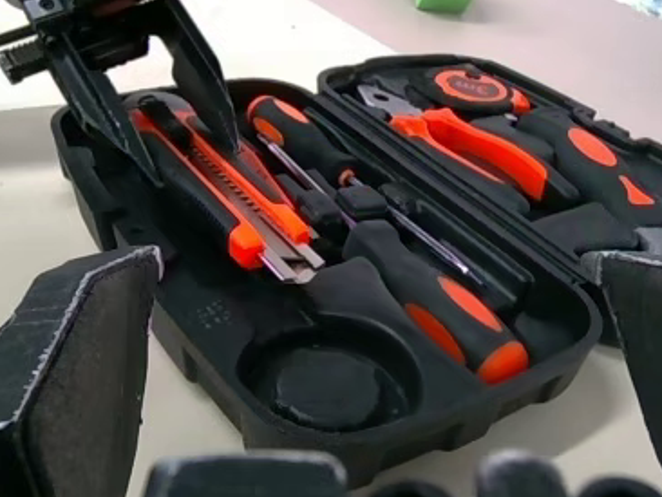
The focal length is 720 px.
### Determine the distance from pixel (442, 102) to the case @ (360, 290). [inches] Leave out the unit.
7.4

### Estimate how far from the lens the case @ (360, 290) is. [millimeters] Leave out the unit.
260

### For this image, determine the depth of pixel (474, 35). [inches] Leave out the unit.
24.6

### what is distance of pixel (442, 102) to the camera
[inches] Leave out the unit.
16.2

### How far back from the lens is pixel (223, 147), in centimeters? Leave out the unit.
30.5

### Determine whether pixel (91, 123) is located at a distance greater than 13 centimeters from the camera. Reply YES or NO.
YES.

